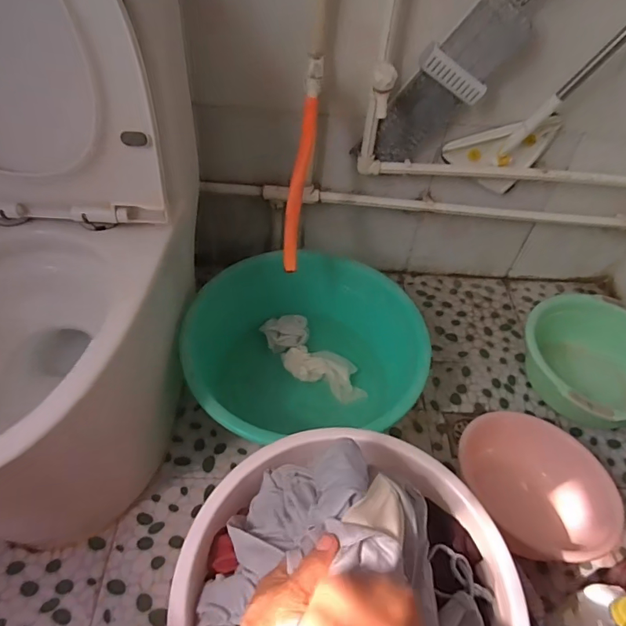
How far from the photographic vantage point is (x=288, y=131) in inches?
35.99

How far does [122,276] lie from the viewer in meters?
0.656

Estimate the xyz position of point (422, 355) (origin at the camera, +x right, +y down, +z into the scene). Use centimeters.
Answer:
(20.4, 7.8, 84.7)

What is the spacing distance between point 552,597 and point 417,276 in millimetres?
729

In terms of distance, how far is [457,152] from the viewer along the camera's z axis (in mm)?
935

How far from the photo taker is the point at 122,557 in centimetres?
73.0

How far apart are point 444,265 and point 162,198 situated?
750mm

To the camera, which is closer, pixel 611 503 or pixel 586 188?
pixel 611 503

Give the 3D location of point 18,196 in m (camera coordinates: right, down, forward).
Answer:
(-0.439, -0.174, 0.679)

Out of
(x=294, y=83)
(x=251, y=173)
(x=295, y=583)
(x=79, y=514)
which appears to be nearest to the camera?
(x=295, y=583)

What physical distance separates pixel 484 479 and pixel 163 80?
2.732 ft

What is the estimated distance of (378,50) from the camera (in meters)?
0.789

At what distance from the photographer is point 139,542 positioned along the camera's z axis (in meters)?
0.750

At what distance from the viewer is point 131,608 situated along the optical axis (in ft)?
2.258

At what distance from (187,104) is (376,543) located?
2.338ft

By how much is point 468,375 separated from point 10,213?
2.994 ft

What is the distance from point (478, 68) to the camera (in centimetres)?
76.9

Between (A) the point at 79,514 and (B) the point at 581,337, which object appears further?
(B) the point at 581,337

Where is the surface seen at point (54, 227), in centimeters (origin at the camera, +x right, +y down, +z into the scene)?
(-40.1, -13.3, 70.8)

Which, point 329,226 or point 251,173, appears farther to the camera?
point 329,226

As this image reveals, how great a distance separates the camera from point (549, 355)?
40.53 inches

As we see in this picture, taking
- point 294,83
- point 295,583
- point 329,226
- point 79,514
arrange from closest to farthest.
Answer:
point 295,583 < point 79,514 < point 294,83 < point 329,226

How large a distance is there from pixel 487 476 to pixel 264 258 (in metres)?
0.627
